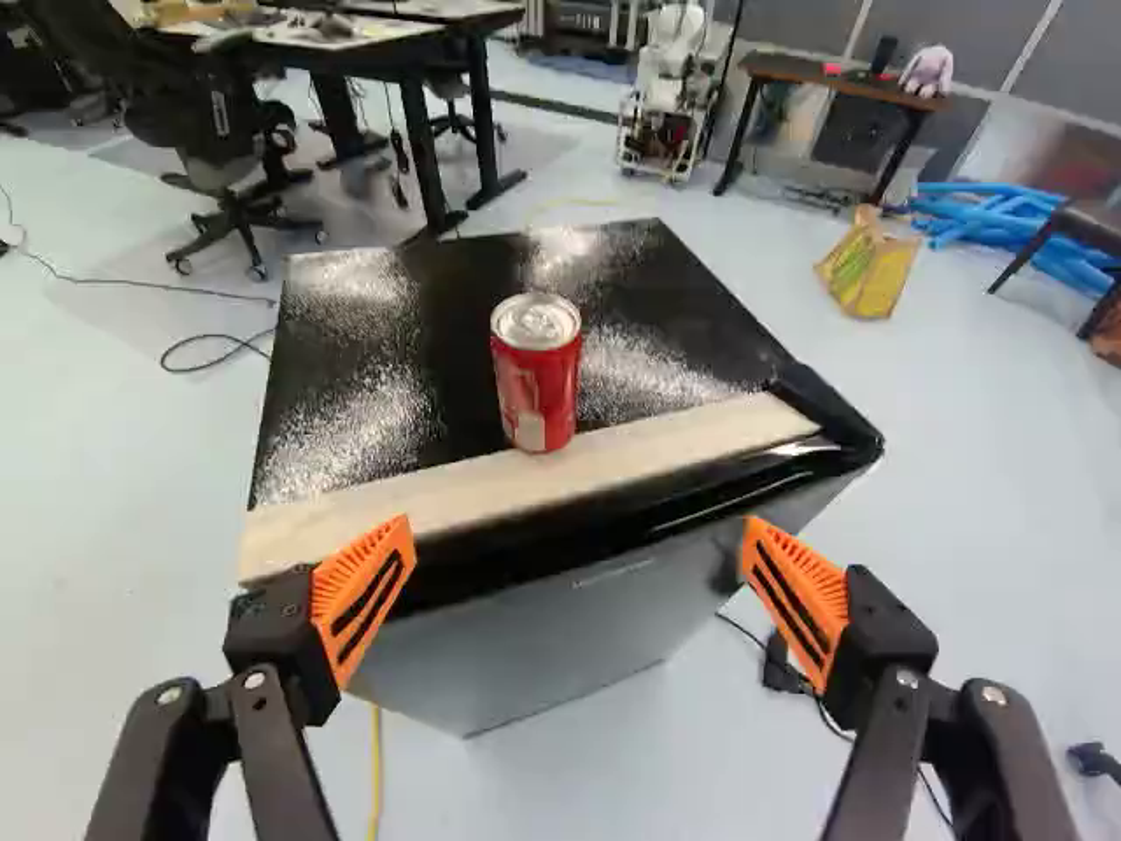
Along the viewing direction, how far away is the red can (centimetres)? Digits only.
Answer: 26.1
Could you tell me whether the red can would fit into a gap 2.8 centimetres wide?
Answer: nope
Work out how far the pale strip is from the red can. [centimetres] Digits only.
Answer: 12.1
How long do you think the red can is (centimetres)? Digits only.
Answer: 11.0
